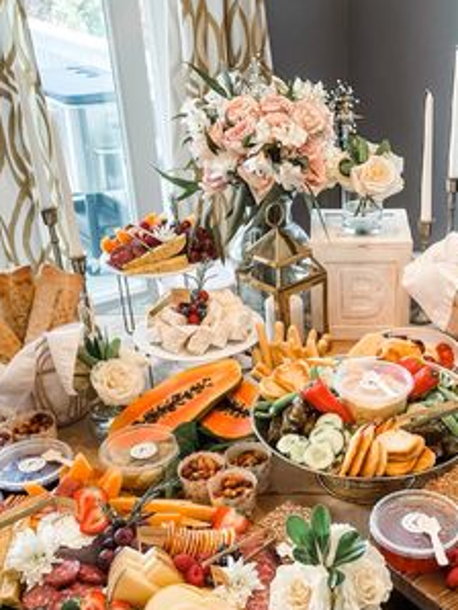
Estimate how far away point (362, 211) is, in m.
1.79
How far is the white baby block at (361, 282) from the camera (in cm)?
177.4
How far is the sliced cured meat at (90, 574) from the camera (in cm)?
112.1
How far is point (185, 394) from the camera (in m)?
1.46
